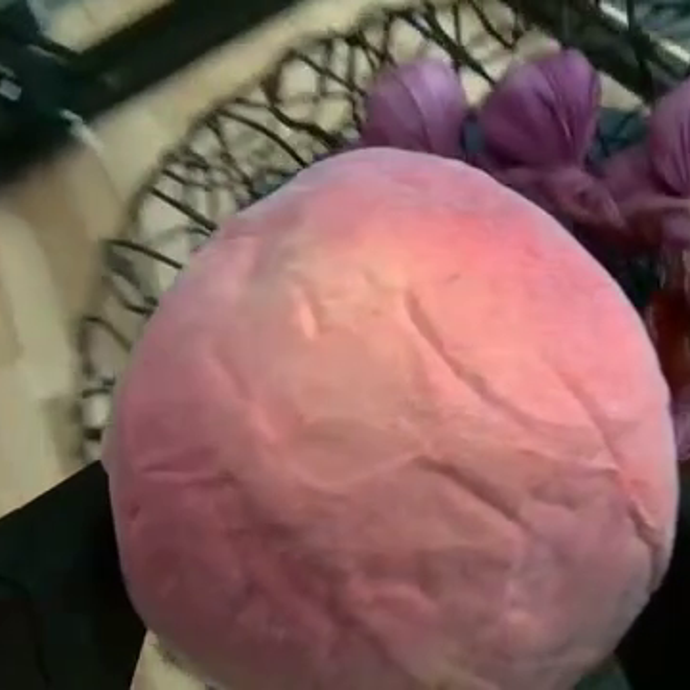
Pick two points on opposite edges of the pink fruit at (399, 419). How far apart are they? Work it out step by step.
Actual size ≈ 6.3 cm
Edges: (115, 419), (667, 419)
Apparent size = 667 - 115 = 552 px
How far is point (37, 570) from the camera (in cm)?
6.1
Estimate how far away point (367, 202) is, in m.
0.074
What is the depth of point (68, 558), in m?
0.067
